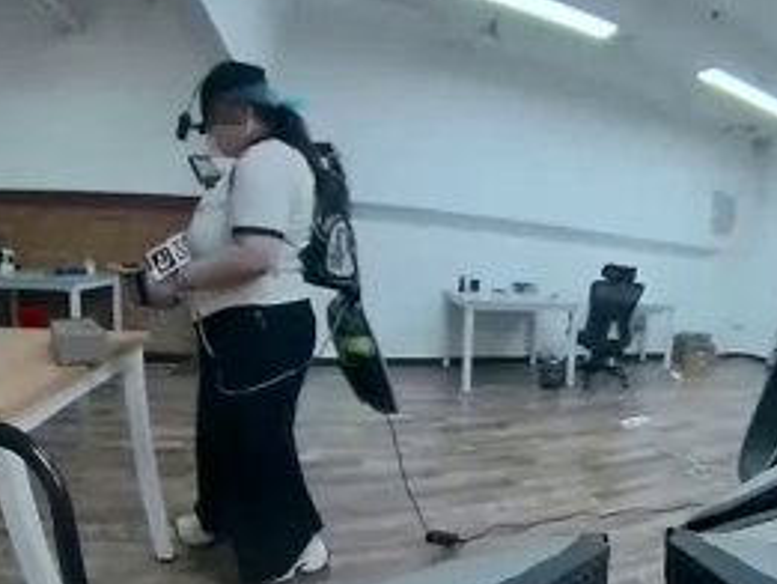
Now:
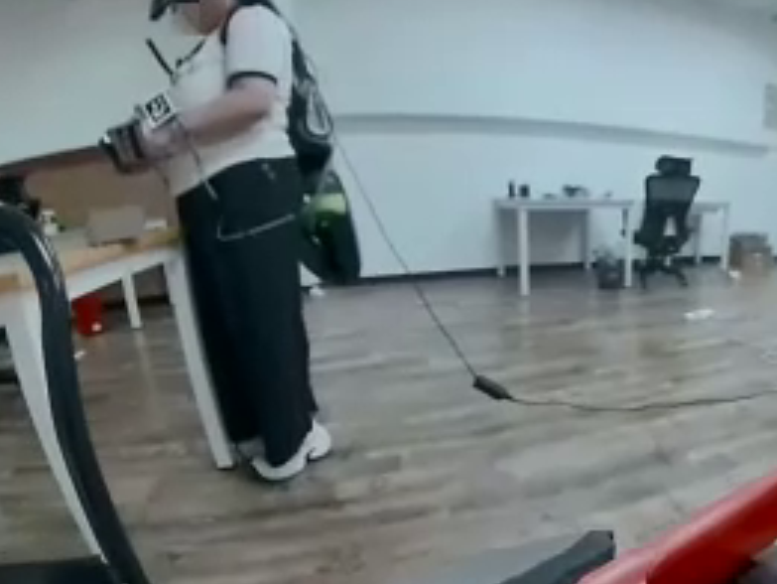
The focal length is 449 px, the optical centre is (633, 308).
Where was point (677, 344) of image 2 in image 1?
[609, 455]
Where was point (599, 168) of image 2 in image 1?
[550, 265]
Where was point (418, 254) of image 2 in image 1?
hidden
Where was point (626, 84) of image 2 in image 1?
[580, 188]
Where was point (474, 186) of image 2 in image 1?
[426, 277]
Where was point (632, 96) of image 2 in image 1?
[585, 200]
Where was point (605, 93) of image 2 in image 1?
[559, 196]
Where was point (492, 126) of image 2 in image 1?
[448, 221]
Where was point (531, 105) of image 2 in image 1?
[487, 204]
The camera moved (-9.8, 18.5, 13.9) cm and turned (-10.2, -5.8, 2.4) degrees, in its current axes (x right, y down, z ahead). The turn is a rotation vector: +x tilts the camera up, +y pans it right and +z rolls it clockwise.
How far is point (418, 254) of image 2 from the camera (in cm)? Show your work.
In image 1: hidden, so can't triangulate
Estimated depth: about 381.7 cm
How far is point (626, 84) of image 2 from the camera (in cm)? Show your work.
In image 1: (580, 188)
Lens distortion: too large to triangulate
Estimated depth: about 419.3 cm
